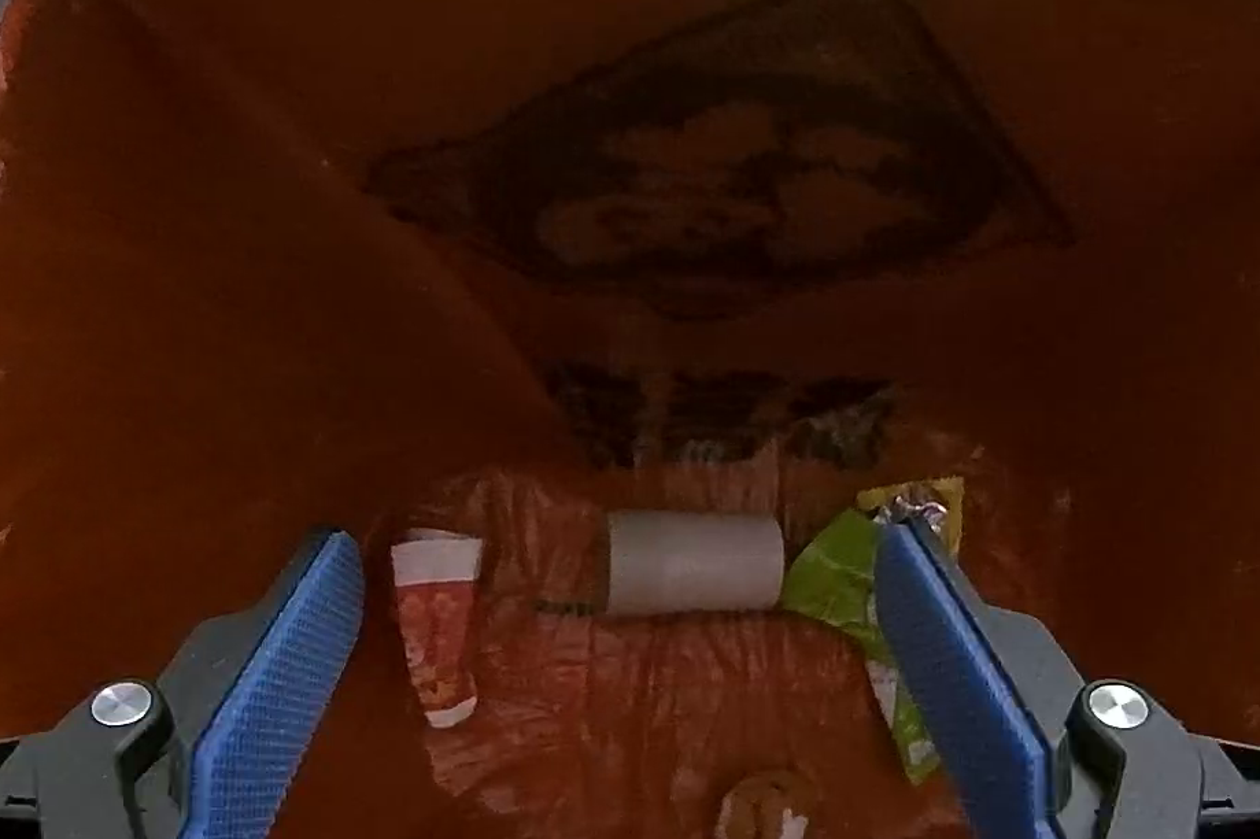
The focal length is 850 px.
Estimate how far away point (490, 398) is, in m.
0.33
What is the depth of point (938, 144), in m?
0.21
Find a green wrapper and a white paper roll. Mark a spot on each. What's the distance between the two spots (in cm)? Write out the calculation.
Green wrapper: at (835, 573), depth ≈ 35.0 cm
White paper roll: at (694, 561), depth ≈ 34.5 cm
Gap across the image ≈ 6.3 cm
Depth gap = 35.0 - 34.5 = 0.5 cm
Straight-line distance = √(gap across the image² + depth gap²) = √(6.3² + 0.5²) = 6.3 cm
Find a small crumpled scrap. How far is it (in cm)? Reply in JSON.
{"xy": [762, 825], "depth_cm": 31.3}
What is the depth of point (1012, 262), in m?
0.27
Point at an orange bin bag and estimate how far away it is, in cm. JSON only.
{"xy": [180, 287], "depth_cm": 17.5}
